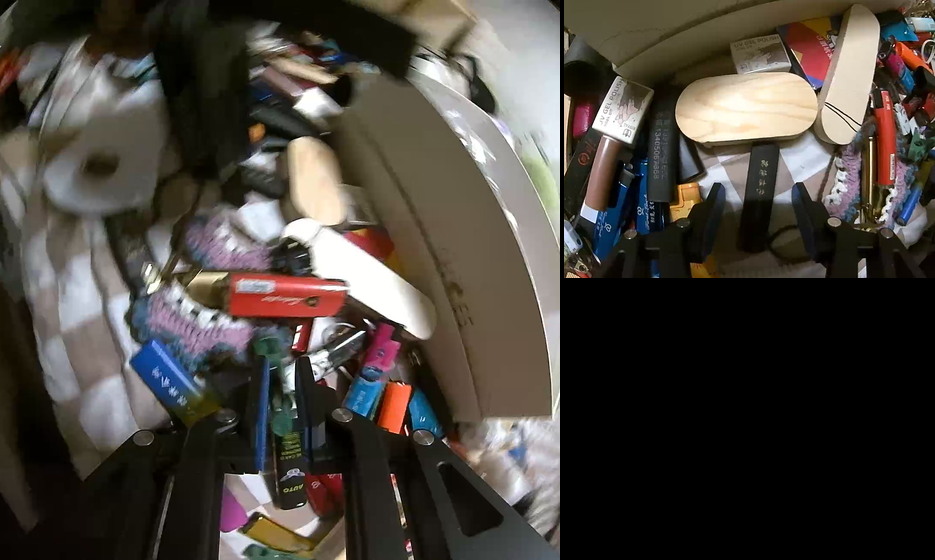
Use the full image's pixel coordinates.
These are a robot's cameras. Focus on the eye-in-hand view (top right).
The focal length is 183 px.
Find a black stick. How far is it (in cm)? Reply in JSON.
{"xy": [759, 190], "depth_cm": 11.1}
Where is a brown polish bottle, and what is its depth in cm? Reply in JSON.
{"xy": [607, 154], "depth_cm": 8.1}
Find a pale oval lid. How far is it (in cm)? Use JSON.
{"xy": [848, 74], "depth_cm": 10.7}
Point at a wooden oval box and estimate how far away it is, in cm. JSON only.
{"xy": [747, 107], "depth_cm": 10.6}
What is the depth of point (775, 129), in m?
0.105
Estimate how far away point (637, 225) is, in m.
0.093
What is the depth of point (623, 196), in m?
0.088
